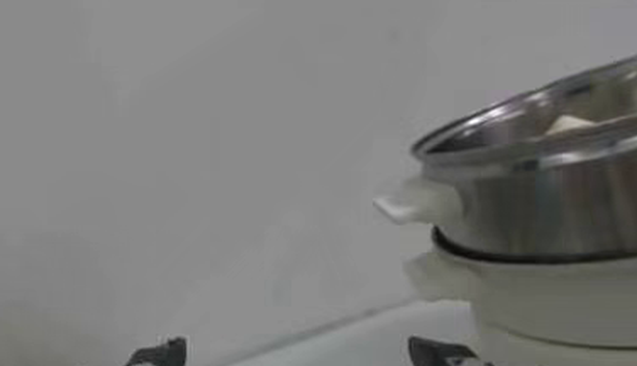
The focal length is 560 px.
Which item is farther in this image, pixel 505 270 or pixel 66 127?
pixel 66 127

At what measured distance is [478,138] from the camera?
52.0 cm

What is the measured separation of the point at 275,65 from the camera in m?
0.688

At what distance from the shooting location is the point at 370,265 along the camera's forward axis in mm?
726

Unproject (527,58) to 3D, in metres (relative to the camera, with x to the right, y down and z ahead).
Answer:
(0.249, -0.148, 0.702)

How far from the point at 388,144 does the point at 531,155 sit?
39.4cm

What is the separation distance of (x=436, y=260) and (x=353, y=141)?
0.310 metres

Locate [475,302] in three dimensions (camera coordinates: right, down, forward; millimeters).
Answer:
(110, 85, 399)

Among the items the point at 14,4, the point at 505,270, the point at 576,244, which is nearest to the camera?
the point at 576,244

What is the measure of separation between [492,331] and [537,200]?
121mm

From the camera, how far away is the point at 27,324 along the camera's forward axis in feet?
2.328

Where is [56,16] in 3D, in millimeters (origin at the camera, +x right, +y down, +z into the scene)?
(-322, -205, 668)

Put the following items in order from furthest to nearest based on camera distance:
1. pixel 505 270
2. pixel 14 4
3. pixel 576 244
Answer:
pixel 14 4 → pixel 505 270 → pixel 576 244

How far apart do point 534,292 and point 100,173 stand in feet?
1.779

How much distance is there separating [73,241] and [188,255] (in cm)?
15.3

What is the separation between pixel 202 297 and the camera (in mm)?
718

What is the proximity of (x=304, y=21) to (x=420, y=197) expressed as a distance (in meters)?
0.371

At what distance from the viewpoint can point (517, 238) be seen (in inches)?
13.40

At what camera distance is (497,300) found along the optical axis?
0.374 metres

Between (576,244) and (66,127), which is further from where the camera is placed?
(66,127)

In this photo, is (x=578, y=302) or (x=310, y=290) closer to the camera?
(x=578, y=302)

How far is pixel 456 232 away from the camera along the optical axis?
0.391 meters

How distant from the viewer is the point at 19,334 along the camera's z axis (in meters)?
0.710
